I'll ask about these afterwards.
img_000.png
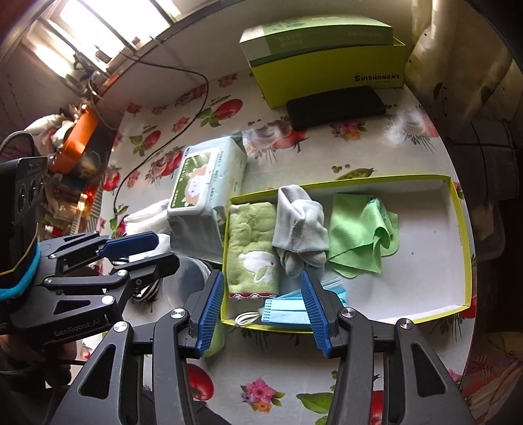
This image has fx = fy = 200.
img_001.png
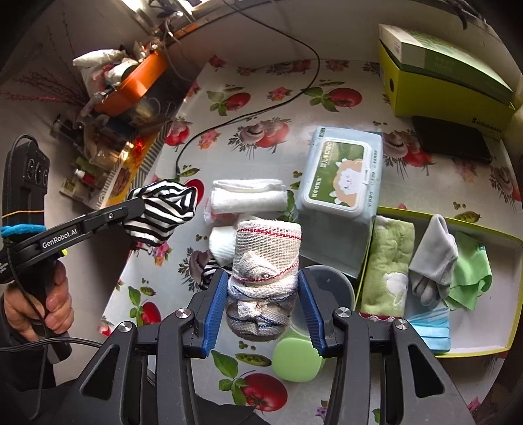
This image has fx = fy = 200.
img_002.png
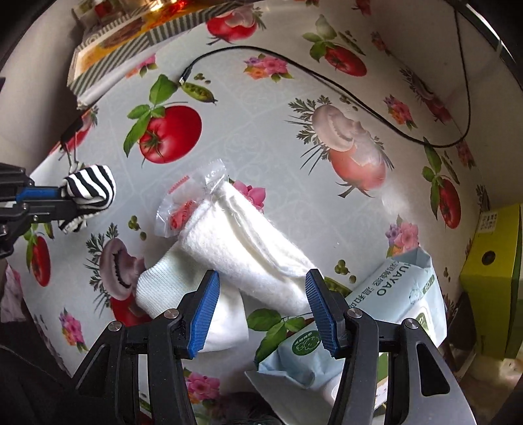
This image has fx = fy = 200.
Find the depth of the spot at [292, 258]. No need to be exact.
126 mm
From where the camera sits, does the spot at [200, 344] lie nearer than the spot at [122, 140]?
yes
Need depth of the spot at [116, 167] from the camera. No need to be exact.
161 mm
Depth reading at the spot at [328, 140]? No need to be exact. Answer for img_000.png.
265 mm
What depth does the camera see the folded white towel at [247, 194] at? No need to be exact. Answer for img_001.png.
264 mm
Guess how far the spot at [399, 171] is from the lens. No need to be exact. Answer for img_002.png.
178 mm
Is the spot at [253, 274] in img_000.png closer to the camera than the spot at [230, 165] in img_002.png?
no
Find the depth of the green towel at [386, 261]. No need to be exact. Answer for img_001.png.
171 mm
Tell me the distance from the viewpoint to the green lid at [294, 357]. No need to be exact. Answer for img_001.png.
156 mm
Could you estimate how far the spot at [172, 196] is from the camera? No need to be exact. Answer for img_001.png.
201 mm
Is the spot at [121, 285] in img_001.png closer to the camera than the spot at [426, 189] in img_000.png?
no
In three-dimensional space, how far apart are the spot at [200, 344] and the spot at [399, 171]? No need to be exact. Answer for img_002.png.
233 mm
